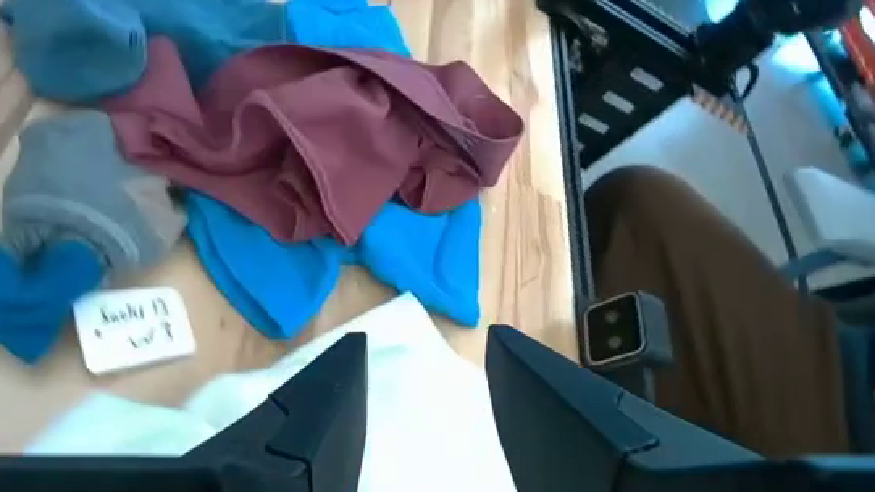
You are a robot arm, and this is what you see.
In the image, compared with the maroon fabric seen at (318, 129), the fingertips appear lower.
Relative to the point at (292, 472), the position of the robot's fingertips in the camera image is higher.
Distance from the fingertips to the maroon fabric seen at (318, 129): 7.4 inches.
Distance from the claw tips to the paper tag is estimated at 7.5 inches.
